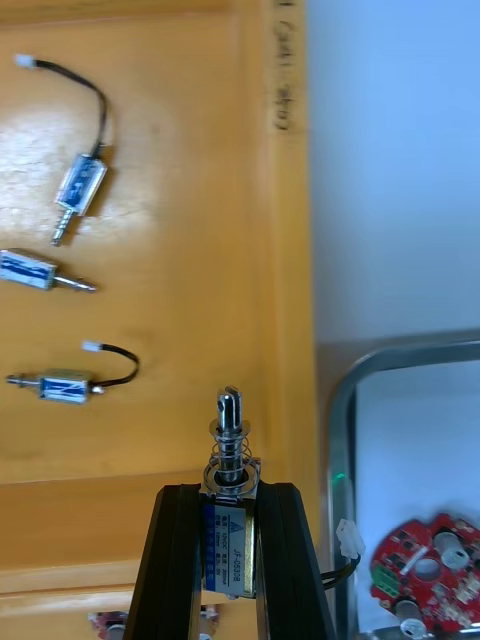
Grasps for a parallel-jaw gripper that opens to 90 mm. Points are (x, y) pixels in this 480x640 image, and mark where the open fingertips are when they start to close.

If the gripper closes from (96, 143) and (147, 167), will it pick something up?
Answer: No

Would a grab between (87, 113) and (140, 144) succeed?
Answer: No

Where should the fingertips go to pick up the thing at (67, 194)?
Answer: [[50, 178], [111, 214]]

